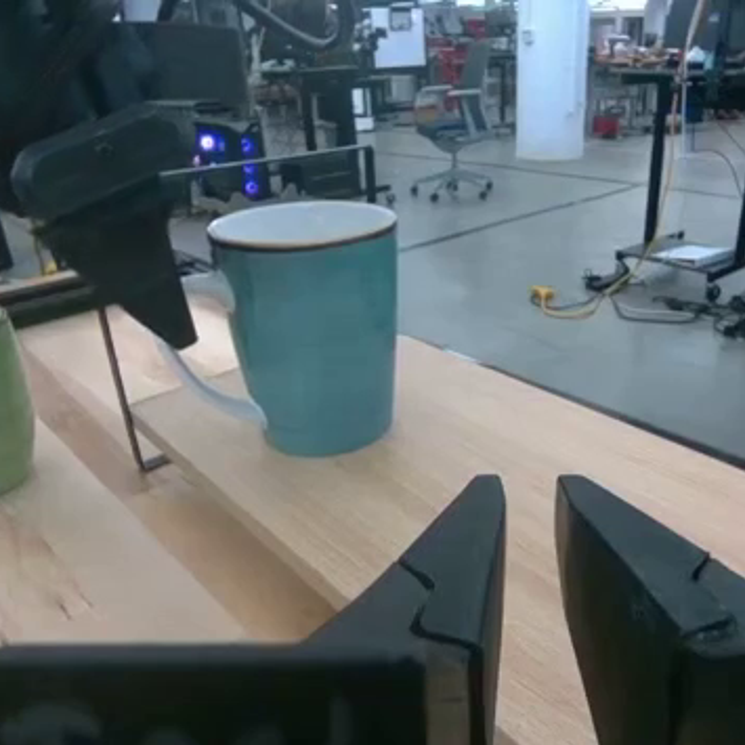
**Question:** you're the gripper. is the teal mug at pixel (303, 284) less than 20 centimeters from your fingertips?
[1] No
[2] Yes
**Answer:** 1

